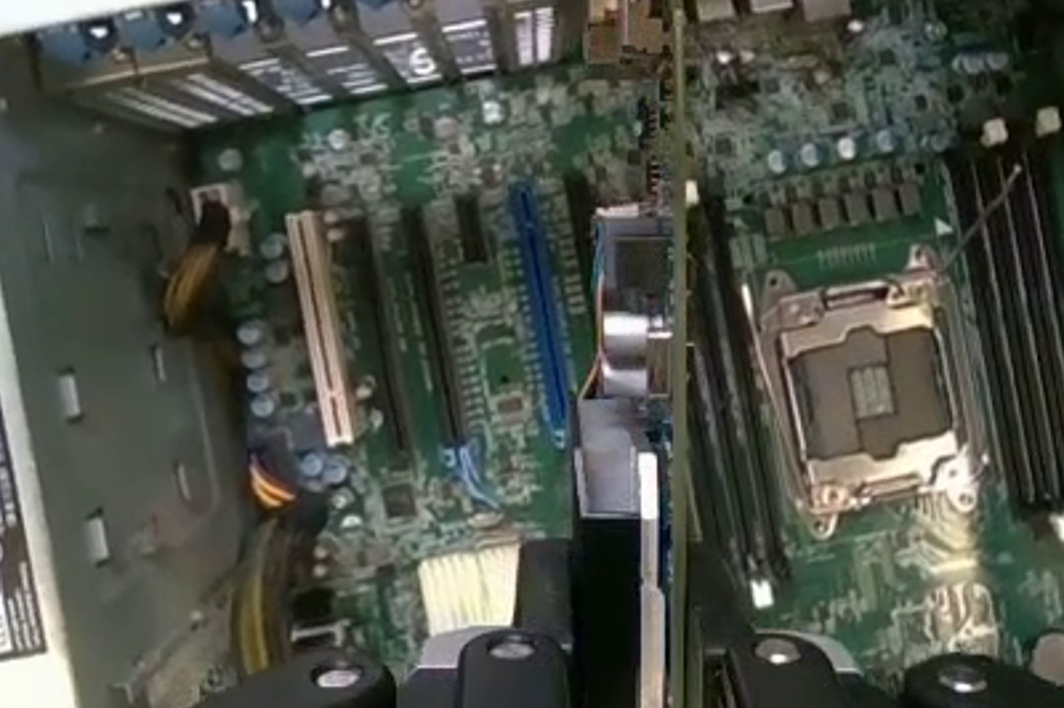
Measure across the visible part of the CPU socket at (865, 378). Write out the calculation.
Actual size ≈ 8.1 cm
Opposite edges: (849, 286), (887, 498)
Size in pixels = √((887 - 849)² + (498 - 286)²) = 215 px
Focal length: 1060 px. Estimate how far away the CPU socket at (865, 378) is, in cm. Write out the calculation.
Distance from the camera = focal length × actual size / size in pixels = 1060 × 8.1 / 215 = 39.9 cm
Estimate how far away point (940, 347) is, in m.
0.393
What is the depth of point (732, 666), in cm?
11.5
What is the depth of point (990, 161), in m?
0.394
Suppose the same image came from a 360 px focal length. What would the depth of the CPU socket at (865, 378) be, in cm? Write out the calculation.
Distance from the camera = focal length × actual size / size in pixels = 360 × 8.1 / 215 = 13.6 cm
